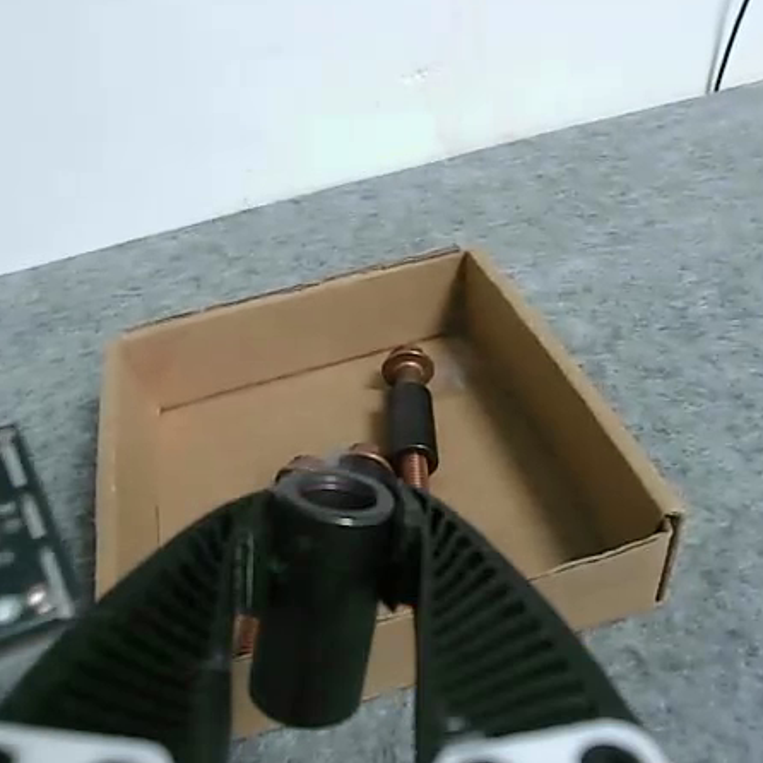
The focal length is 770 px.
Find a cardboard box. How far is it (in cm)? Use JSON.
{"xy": [218, 394], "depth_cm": 32.1}
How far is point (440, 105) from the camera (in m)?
0.463
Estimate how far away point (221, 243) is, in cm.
42.9
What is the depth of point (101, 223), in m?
0.435
